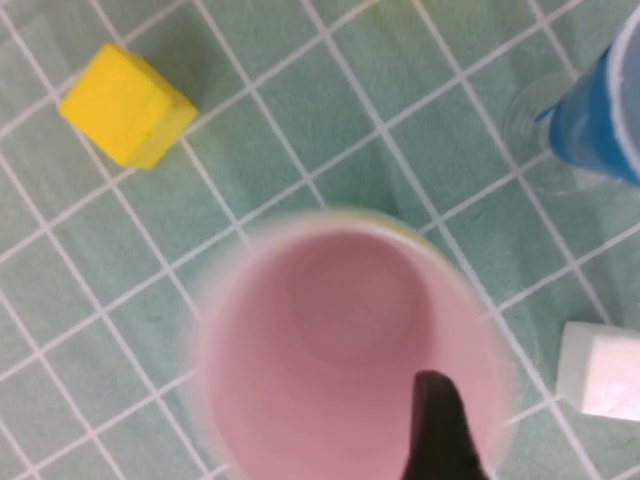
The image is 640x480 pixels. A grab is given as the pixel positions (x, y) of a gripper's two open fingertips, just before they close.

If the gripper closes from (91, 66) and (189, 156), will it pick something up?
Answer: Yes

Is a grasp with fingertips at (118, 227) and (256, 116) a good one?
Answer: No

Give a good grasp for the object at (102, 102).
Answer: [[64, 155], [227, 86]]

